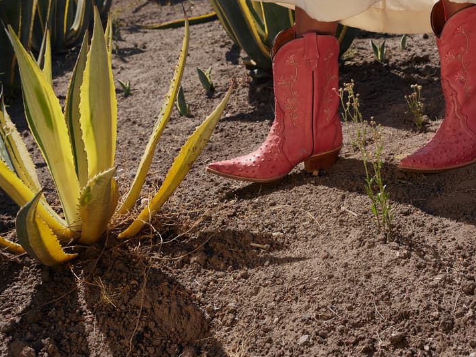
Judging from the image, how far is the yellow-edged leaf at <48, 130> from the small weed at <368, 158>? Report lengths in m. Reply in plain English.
Straight line: 0.57 metres.

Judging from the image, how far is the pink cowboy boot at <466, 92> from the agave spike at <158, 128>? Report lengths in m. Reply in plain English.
Straight line: 0.51 metres.

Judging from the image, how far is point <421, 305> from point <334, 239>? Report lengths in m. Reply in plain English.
Straight line: 0.20 metres.

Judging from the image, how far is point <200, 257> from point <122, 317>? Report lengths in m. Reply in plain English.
Straight line: 0.16 metres.

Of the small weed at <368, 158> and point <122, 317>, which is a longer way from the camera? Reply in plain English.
Probably the small weed at <368, 158>.

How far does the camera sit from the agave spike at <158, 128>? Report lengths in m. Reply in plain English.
Roughly 1.51 metres from the viewpoint.

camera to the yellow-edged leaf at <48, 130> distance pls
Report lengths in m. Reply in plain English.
About 1.43 metres from the camera.

